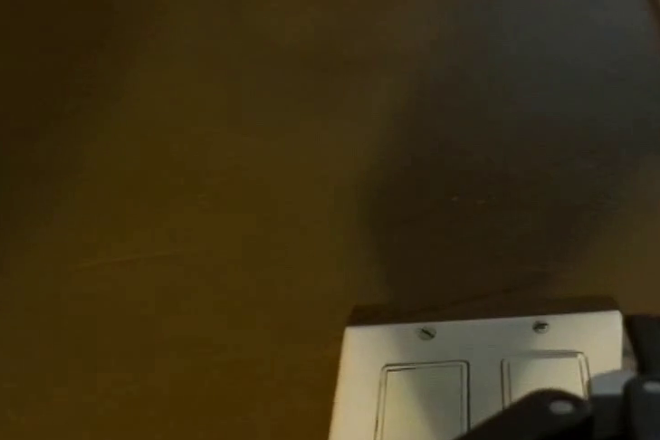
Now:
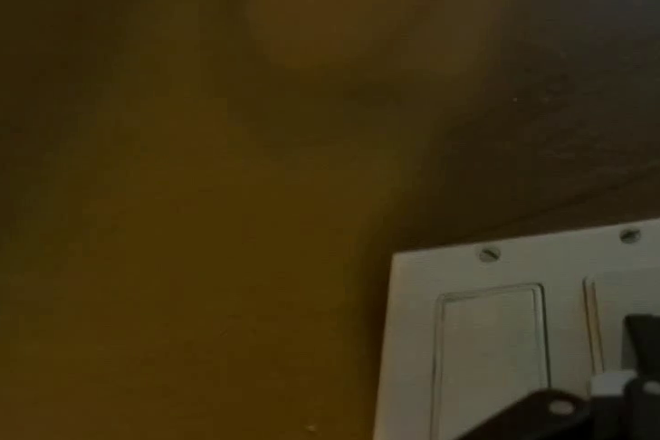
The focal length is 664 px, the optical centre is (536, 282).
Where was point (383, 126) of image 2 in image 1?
[341, 211]
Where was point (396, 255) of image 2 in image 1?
[348, 329]
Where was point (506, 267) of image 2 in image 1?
[439, 346]
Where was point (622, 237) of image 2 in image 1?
[534, 327]
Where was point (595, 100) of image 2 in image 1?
[521, 207]
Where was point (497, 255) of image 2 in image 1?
[433, 335]
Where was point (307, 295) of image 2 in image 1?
[269, 357]
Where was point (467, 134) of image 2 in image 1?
[413, 226]
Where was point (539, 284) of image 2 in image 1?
[465, 362]
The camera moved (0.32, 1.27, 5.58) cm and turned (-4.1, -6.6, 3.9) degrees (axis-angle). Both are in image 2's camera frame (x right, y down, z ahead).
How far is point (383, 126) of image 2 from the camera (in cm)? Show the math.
In image 1: (341, 211)
Lens distortion: small
With the camera's turn undone = (341, 211) rotated by (4.1, 6.6, -3.9) degrees = (414, 176)
Disparity in y = 176 - 126 = 50 px
Pixels from centre = 176 - 282 = -106 px
Depth = (focal length * move down - pixels from centre * move ahead) / disparity = (664 * 1.27 - (-106) * 5.58) / 50 = (843.28 - (-591.48)) / 50 = 1434.76 / 50 = 28.7 cm
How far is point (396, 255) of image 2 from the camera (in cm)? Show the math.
In image 1: (348, 329)
Lens distortion: small
With the camera's turn undone = (348, 329) rotated by (4.1, 6.6, -3.9) degrees = (431, 291)
Disparity in y = 291 - 255 = 36 px
Pixels from centre = 291 - 282 = 9 px
Depth = (focal length * move down - pixels from centre * move ahead) / disparity = (664 * 1.27 - 9 * 5.58) / 36 = (843.28 - 50.22) / 36 = 793.06 / 36 = 22.0 cm
